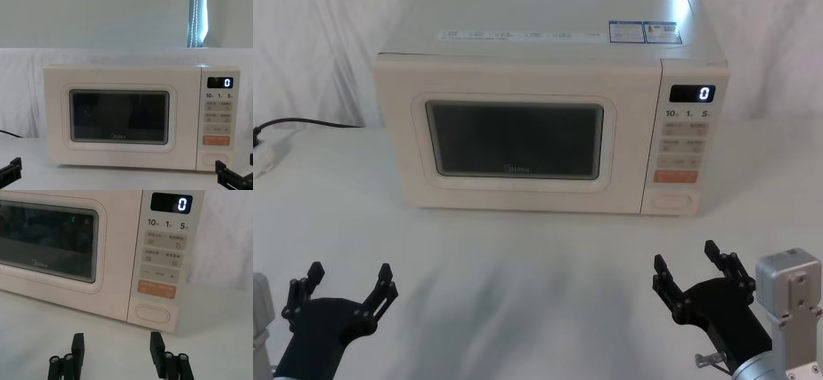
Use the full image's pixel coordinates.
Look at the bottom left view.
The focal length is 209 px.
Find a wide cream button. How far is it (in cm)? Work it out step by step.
Location: (152, 313)
Edges: (135, 310), (169, 317)
Apparent size = √((169 − 135)² + (317 − 310)²) = 35 px
Physical size ≈ 5.6 cm
Distance = focal length × physical size / apparent size = 209 × 5.6 / 35 = 33.4 cm
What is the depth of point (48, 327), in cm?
35.5
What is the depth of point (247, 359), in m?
0.32
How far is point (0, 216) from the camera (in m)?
0.38
